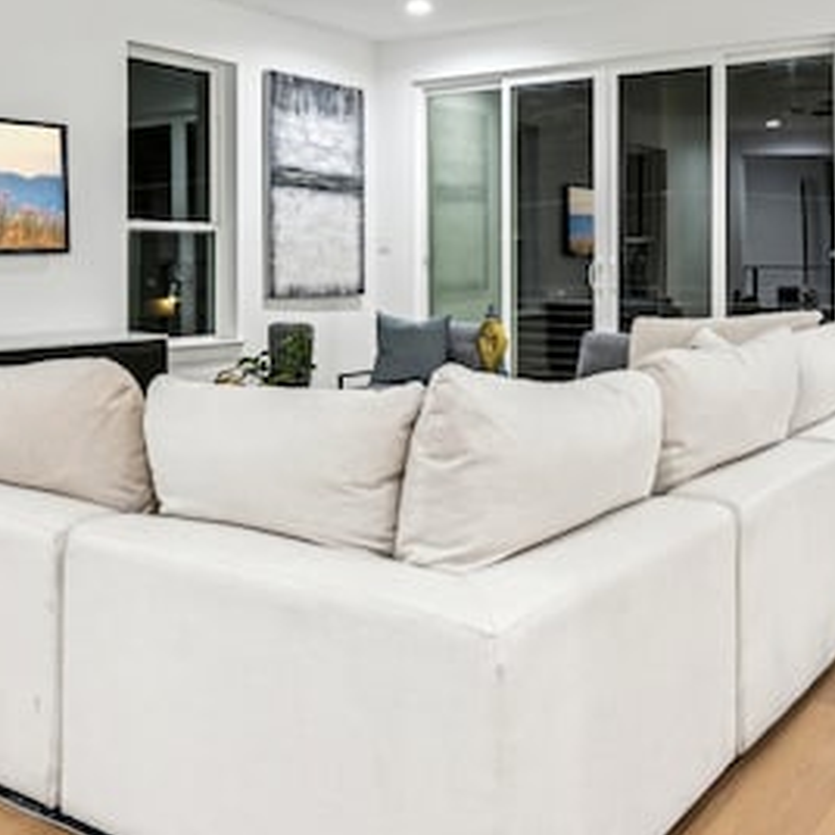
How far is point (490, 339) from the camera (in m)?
5.059
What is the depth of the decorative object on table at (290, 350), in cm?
442.4
